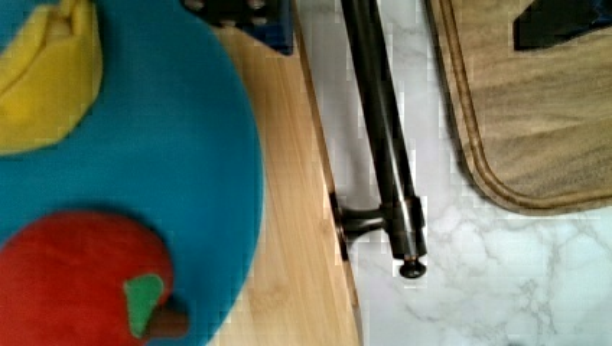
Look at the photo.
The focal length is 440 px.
Q1. I want to know how far the surface at <29, 107> is from the surface at <214, 302>.
A1. 123 mm

Q2. I want to know how far the surface at <235, 221> is from the surface at <123, 137>.
A2. 75 mm

Q3. I want to know how far the surface at <243, 304> is from the surface at <87, 121>.
A3. 126 mm

Q4. Of the surface at <243, 304> and the surface at <29, 107>, which sits deeper in the scene?
A4. the surface at <243, 304>

Q5. Which one's further back, the surface at <214, 302> or the surface at <429, 22>?
A5. the surface at <429, 22>

Q6. Say the depth of the surface at <235, 221>.
A6. 218 mm

Q7. Tell me how far into the scene the surface at <123, 137> sits, measured from the camera.
A7. 232 mm

